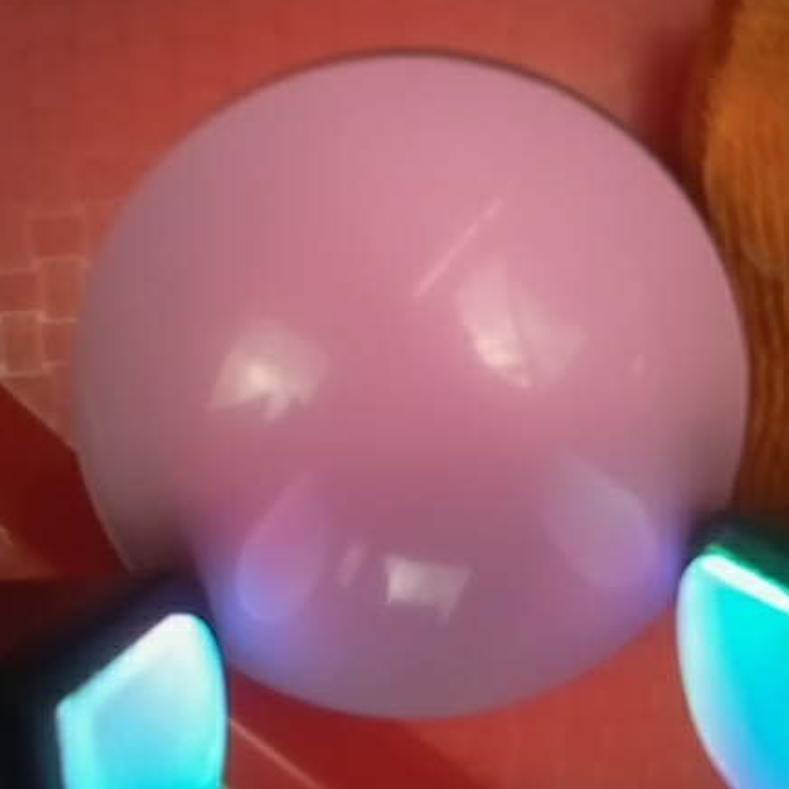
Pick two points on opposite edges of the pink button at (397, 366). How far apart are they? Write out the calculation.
True span ≈ 6.8 cm
Endpoints: (179, 144), (649, 622)
Apparent span = sqrt((649 - 179)^2 + (622 - 144)^2) = 670 px
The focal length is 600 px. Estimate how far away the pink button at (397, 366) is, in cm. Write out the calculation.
Distance from the camera = focal length * true span / apparent span = 600 * 6.8 / 670 = 6.1 cm
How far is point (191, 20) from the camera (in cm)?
8.4
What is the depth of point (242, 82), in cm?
8.6
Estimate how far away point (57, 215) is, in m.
0.087
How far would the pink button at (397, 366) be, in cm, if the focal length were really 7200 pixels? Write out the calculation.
Distance from the camera = focal length * true span / apparent span = 7200 * 6.8 / 670 = 73.1 cm
